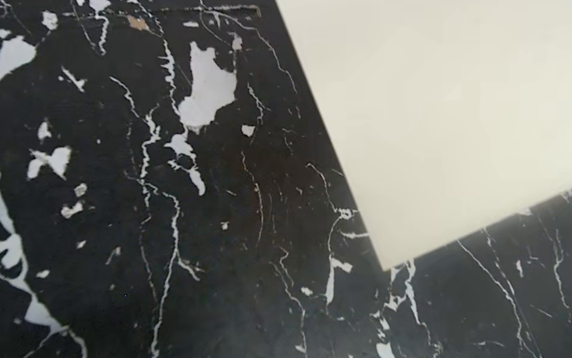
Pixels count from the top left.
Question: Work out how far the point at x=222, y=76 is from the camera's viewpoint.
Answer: About 18.9 centimeters from the camera.

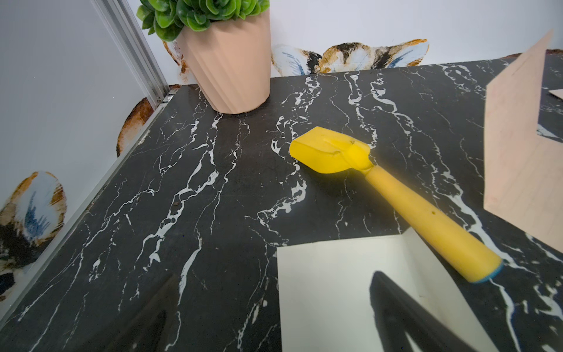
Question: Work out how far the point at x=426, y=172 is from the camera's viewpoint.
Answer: About 20.7 centimeters from the camera.

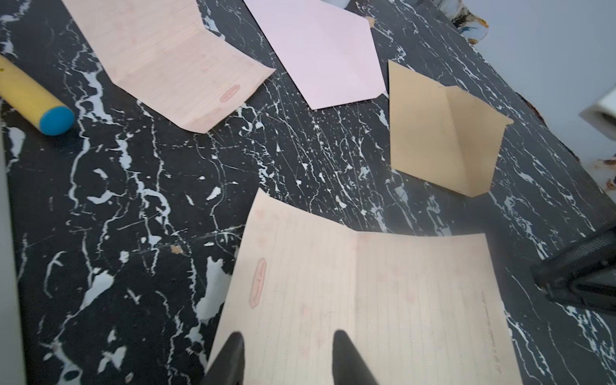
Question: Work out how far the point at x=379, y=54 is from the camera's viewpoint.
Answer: About 43.0 centimeters from the camera.

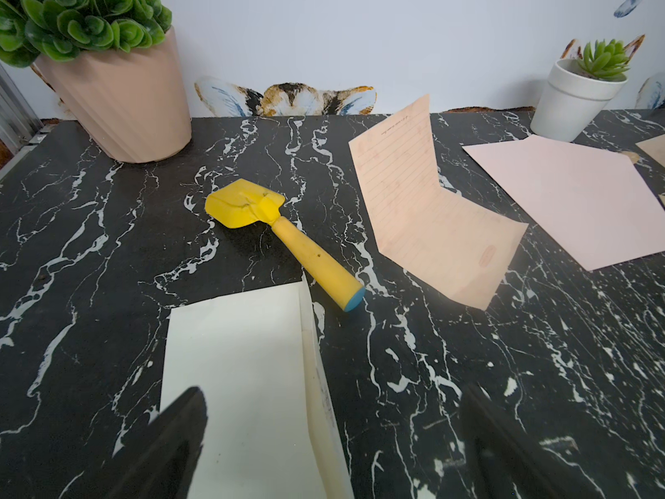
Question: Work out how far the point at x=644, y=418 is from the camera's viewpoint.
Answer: About 19.4 centimeters from the camera.

